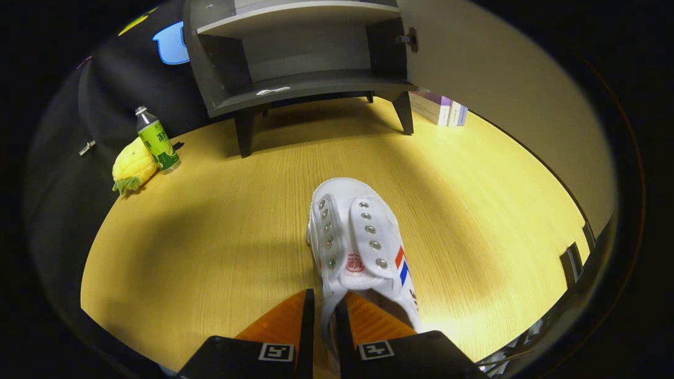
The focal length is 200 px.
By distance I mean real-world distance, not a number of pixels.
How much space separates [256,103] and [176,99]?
1.749 ft

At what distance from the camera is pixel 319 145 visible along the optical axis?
1.196 feet

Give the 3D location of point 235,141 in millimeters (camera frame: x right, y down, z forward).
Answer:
(-232, -134, 422)

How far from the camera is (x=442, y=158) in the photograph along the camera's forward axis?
0.319 meters

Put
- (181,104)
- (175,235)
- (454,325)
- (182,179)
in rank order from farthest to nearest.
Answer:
(181,104)
(182,179)
(175,235)
(454,325)

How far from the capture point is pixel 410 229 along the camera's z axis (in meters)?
0.216

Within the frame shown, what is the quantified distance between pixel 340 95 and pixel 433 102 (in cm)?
29.7

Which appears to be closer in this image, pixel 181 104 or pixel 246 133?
pixel 246 133

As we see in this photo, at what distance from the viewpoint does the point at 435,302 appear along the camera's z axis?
14.9 centimetres

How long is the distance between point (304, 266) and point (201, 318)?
141mm

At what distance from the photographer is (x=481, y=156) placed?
0.323 meters

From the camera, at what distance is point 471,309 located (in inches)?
5.30

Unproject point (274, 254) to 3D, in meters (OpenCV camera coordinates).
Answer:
(-0.067, 0.080, 0.203)

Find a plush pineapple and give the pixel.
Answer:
[133, 168]

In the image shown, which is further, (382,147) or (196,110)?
(196,110)

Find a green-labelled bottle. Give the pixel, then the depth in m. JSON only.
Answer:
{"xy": [157, 140], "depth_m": 0.304}

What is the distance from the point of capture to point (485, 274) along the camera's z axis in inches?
6.36

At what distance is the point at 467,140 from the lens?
37.1 cm

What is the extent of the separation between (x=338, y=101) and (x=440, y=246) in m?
0.525

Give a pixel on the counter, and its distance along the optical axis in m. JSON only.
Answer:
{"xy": [218, 236], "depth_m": 0.224}
